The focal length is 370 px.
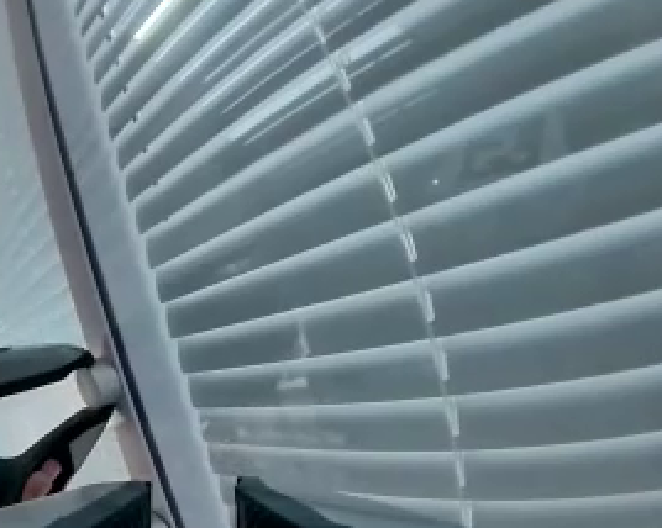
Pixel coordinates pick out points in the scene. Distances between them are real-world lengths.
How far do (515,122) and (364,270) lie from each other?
0.244 feet

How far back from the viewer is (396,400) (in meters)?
0.15

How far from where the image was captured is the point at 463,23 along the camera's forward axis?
0.12m

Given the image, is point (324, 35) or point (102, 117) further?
point (102, 117)

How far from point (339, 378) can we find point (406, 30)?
139 millimetres

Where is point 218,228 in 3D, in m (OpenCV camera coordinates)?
(-0.055, -0.019, 0.180)

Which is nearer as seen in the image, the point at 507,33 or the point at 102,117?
the point at 507,33

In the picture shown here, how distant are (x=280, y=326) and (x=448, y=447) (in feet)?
0.29

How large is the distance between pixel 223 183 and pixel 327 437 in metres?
0.13

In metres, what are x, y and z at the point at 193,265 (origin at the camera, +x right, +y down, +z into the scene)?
(-0.072, 0.000, 0.189)

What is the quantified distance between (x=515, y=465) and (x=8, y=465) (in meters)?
0.24

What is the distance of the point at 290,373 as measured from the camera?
17.2 cm

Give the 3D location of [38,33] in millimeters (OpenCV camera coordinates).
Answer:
(-207, -190, 205)

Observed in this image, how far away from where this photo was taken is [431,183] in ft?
0.45

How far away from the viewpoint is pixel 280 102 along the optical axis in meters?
0.16

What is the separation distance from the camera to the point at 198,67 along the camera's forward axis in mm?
171

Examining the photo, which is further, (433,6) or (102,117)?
(102,117)

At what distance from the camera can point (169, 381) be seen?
20.4 cm

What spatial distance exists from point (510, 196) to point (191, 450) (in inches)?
8.31

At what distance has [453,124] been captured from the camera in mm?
132

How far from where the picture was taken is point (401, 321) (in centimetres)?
14.8
